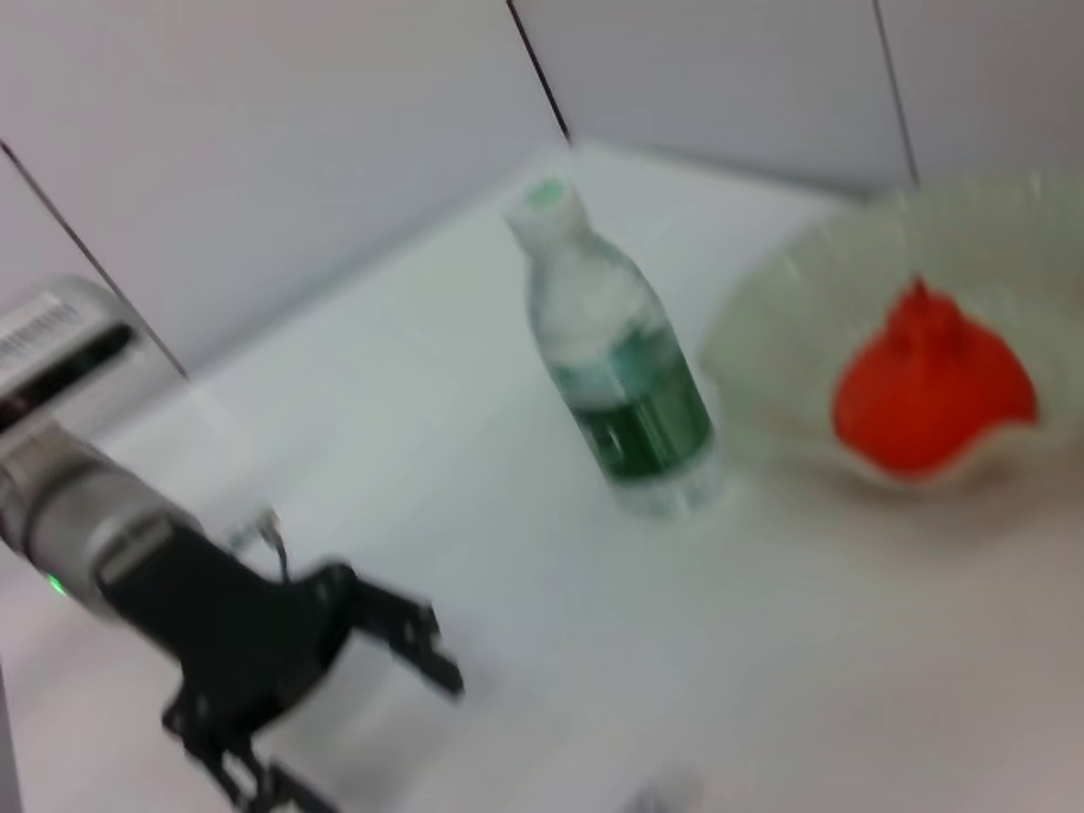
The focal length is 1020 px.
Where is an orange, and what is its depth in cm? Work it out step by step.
Position in the image: (932, 387)
Edge pixels: (884, 470), (989, 331)
Span in pixels = √((989 - 884)² + (470 - 331)²) = 174 px
Actual span ≈ 7.7 cm
Depth = focal length × actual span / span in pixels = 1020 × 7.7 / 174 = 45.1 cm
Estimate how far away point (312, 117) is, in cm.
84.5
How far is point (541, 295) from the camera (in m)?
0.440
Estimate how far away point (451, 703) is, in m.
0.466
